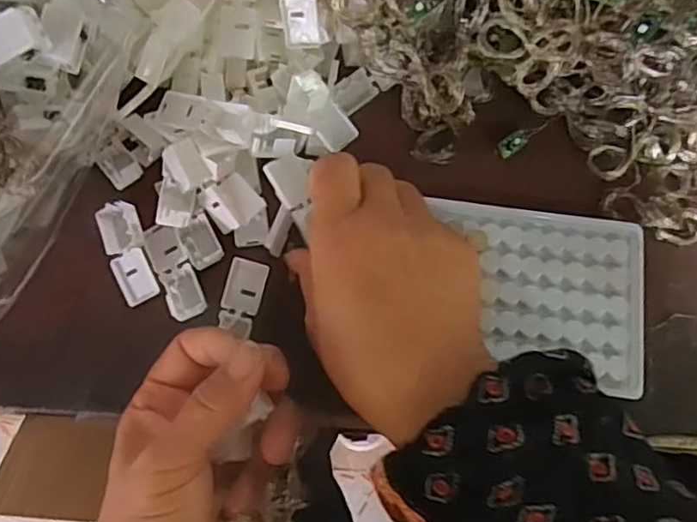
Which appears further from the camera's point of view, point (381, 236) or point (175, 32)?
point (175, 32)

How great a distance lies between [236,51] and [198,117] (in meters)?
0.04

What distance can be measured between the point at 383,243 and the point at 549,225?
5.28 inches

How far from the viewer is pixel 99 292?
0.33 meters

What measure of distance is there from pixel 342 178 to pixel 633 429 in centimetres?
15.7

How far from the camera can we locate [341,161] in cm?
28.8

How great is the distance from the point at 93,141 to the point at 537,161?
0.829 feet

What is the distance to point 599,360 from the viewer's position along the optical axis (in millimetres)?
332

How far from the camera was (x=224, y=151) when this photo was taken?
1.077 feet

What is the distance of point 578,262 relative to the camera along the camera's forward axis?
0.34 meters

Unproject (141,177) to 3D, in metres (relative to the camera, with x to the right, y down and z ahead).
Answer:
(-0.116, -0.047, 0.349)

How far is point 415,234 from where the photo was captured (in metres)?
0.27

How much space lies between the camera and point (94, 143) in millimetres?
347

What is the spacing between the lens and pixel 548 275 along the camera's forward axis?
0.34m

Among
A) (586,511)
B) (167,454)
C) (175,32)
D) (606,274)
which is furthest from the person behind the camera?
(606,274)

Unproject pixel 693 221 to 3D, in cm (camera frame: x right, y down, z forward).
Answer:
(18.9, -2.2, 34.9)

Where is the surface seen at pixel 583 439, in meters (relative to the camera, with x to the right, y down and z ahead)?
(0.085, 0.064, 0.231)

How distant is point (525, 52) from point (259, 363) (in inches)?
7.79

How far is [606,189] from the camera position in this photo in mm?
360

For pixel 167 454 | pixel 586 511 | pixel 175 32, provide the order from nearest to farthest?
pixel 586 511
pixel 167 454
pixel 175 32

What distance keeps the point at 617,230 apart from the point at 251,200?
20.2cm

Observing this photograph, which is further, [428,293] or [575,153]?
[575,153]
